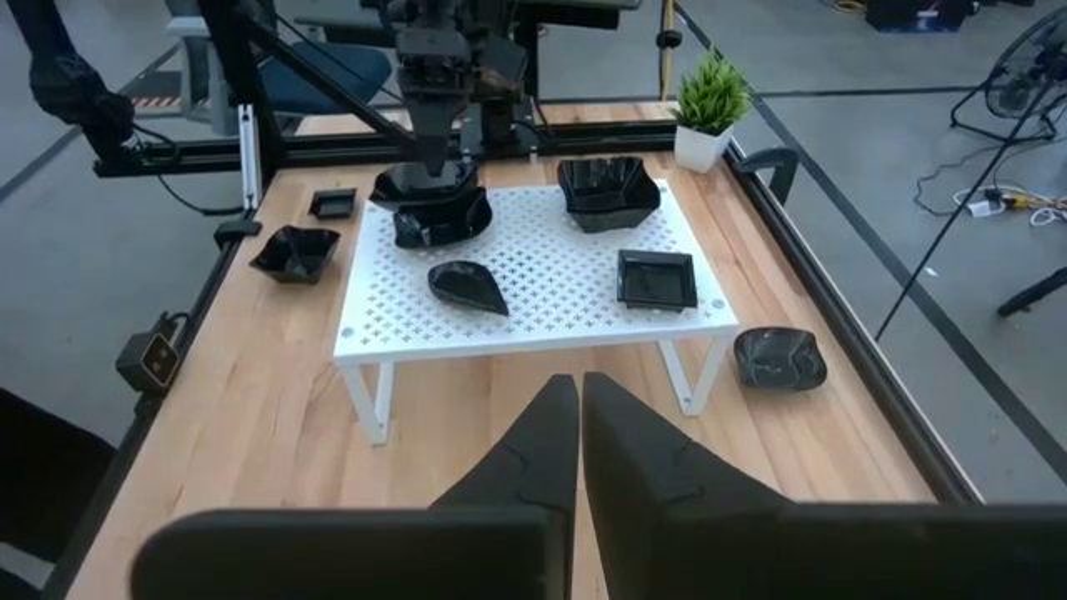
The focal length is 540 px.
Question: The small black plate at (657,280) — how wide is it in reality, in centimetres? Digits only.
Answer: 6.2

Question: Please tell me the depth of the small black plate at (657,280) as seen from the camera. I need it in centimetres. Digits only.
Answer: 44.1

